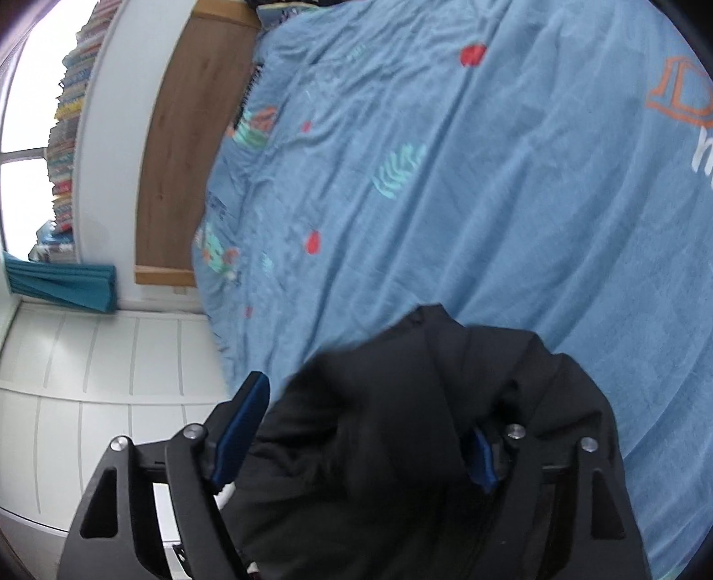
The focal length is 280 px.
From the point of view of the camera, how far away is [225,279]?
3.330 feet

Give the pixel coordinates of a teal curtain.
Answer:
[63, 284]

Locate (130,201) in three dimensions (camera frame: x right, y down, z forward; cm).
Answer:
(-112.1, -45.0, 101.1)

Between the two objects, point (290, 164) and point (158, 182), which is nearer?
point (290, 164)

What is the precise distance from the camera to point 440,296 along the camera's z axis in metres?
0.246

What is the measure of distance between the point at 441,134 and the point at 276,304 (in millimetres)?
472

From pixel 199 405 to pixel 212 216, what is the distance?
0.907 meters

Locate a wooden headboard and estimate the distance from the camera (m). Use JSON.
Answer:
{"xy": [186, 143], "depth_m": 0.965}

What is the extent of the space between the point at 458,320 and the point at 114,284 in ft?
5.914

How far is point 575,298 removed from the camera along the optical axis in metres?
0.145

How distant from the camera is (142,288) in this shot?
1.357 m

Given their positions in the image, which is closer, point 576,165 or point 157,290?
point 576,165

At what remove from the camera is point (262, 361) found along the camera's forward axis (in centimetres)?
63.9

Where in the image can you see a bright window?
[22, 111]

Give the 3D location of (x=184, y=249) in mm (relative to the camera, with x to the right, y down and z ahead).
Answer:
(-922, -225, 1300)

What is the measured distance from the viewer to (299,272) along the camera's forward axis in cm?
50.4

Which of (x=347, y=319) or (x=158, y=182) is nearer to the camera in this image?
(x=347, y=319)

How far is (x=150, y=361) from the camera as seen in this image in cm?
120.3

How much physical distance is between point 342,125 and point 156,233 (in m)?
1.275

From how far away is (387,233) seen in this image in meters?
0.306
